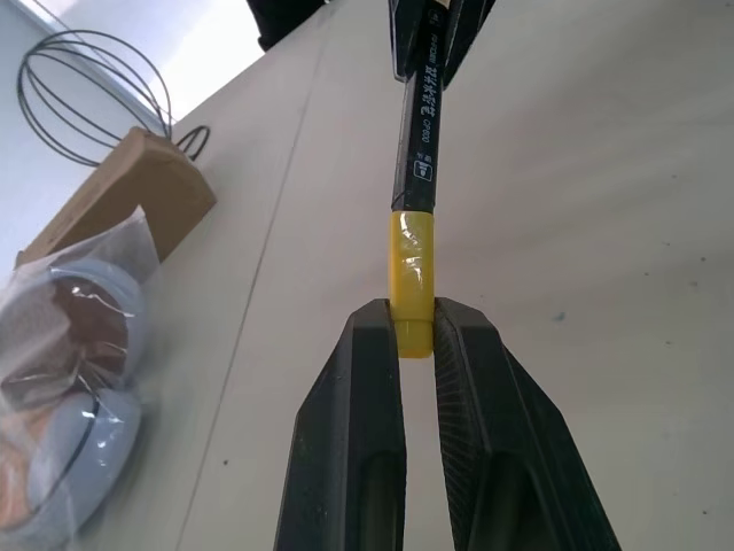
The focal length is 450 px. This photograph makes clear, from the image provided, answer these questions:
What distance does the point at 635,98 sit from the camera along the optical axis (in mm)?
203

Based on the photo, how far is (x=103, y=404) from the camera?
333mm

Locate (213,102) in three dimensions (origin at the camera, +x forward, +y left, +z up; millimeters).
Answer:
(765, 259, 294)

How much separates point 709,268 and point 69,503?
37.6 cm

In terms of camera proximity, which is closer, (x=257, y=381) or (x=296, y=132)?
(x=257, y=381)

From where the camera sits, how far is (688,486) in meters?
0.119

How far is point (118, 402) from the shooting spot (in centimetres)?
32.9

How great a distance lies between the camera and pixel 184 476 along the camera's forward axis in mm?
258

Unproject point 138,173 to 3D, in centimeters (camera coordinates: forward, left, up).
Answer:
(45.9, 23.2, 10.5)

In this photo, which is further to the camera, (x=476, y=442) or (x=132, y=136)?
(x=132, y=136)

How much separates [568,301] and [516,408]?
0.117m

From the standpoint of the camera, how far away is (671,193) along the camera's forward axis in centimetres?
16.8

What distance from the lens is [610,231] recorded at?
6.87 inches

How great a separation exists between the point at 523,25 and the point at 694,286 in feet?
0.728

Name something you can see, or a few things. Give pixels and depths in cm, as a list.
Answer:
- small yellow plastic cap (411, 272): 10.1 cm

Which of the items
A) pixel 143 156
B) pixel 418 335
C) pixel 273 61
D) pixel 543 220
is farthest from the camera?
pixel 273 61

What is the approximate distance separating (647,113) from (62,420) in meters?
0.405

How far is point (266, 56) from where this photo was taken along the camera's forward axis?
0.722 meters
